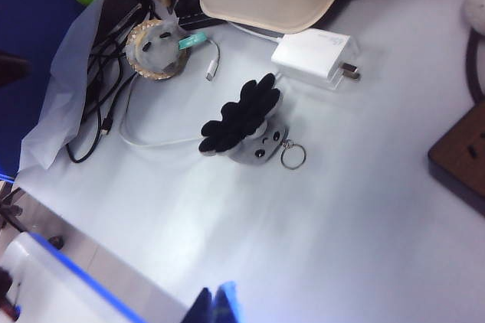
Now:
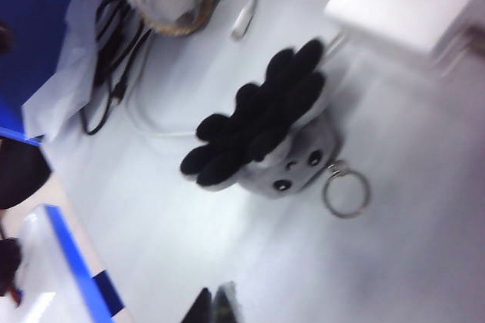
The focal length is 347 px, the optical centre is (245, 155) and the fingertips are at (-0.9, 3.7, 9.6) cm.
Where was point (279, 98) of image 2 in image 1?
[254, 103]
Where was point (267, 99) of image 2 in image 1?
[245, 106]
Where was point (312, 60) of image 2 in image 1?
[269, 83]
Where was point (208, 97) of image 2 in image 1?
[190, 118]
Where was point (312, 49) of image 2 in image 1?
[269, 78]
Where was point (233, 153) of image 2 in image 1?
[233, 134]
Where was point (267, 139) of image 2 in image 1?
[255, 122]
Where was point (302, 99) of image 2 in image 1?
[270, 101]
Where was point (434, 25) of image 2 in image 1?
[327, 63]
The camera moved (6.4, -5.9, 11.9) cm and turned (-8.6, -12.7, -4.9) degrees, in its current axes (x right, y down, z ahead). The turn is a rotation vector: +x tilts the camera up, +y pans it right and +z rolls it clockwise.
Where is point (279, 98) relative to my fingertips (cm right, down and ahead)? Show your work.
Match in image 1: (254, 103)
Lens distortion: small
Without the rotation = (254, 103) rotated by (8.6, 12.7, 4.9) degrees = (342, 50)
Shift in x = 342 − 279 = 63 px
Pixels from centre = 342 − 245 = 97 px
Depth = (focal length × move right − pixels from centre × move ahead) ÷ shift = (347 × 6.4 − 97 × 11.9) ÷ 63 = (2220.8 − 1154.3) ÷ 63 = 1066.5 ÷ 63 = 16.9 cm
Right of the camera = (x − centre x) × depth ÷ focal length = (279 − 245) × 16.9 ÷ 347 = 1.7 cm
Down from the camera = (y − centre y) × depth ÷ focal length = (98 − 155) × 16.9 ÷ 347 = -2.8 cm
Offset = (right, down, depth) − fingertips = (1.7, -2.8, 16.9) − (-0.9, 3.7, 9.6) = (2.6, -6.5, 7.3) cm
Would closing now pinch that exact spot? no
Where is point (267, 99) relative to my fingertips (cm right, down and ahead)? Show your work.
Match in image 1: (245, 106)
Lens distortion: small
Without the rotation = (245, 106) rotated by (8.6, 12.7, 4.9) degrees = (331, 53)
Shift in x = 331 − 267 = 64 px
Pixels from centre = 331 − 245 = 86 px
Depth = (focal length × move right − pixels from centre × move ahead) ÷ shift = (347 × 6.4 − 86 × 11.9) ÷ 64 = (2220.8 − 1023.4) ÷ 64 = 1197.4 ÷ 64 = 18.7 cm
Right of the camera = (x − centre x) × depth ÷ focal length = (267 − 245) × 18.7 ÷ 347 = 1.2 cm
Down from the camera = (y − centre y) × depth ÷ focal length = (99 − 155) × 18.7 ÷ 347 = -3.0 cm
Offset = (right, down, depth) − fingertips = (1.2, -3.0, 18.7) − (-0.9, 3.7, 9.6) = (2.1, -6.7, 9.1) cm
Would closing now pinch that exact spot? no
